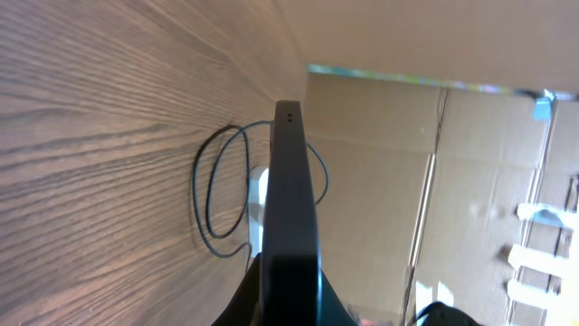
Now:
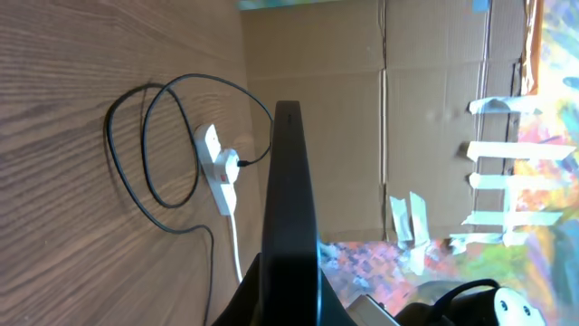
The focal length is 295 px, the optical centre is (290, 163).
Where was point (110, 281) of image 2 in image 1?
[154, 294]
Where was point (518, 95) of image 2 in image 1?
[573, 210]
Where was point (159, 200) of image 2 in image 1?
[210, 228]
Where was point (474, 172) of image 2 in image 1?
[514, 279]
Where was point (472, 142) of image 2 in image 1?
[515, 246]
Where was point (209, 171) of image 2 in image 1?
[253, 211]
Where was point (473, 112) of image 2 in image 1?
[521, 218]
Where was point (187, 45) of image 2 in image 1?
[266, 94]
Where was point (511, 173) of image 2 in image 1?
[557, 293]
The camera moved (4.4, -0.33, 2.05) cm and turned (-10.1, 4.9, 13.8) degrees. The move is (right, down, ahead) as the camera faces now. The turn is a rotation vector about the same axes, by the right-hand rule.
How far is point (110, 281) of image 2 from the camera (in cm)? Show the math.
Match in image 1: (154, 294)
Lens distortion: small
Without the rotation = (154, 294) rotated by (10.1, -4.9, -13.8) degrees = (162, 270)
Disparity in x = 162 - 110 = 52 px
Pixels from centre = 162 - 290 = -128 px
Depth = (focal length × move right - pixels from centre × move ahead) / disparity = (295 × 4.4 - (-128) × 2.05) / 52 = (1298 - (-262.4)) / 52 = 1560.4 / 52 = 30.0 cm
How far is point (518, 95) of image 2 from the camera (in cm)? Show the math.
Match in image 1: (573, 210)
Lens distortion: small
Without the rotation = (573, 210) rotated by (10.1, -4.9, -13.8) degrees = (527, 95)
Disparity in x = 527 - 518 = 9 px, too small to triangulate
Depth ≈ 88.5 cm
